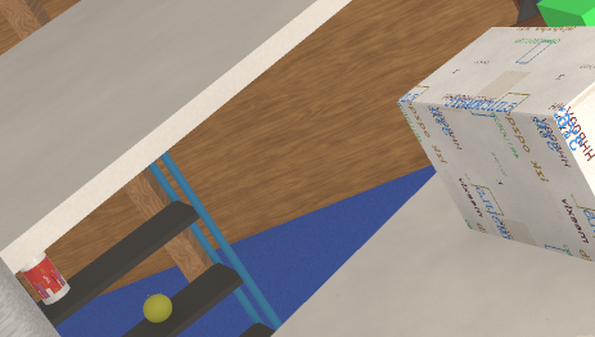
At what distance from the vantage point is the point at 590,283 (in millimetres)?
476

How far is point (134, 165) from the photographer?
0.864 ft

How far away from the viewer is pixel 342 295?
590 mm

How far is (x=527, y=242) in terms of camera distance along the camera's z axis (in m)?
0.529

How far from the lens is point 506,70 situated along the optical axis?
1.665 feet

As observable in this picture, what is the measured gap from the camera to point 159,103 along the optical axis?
0.936 ft
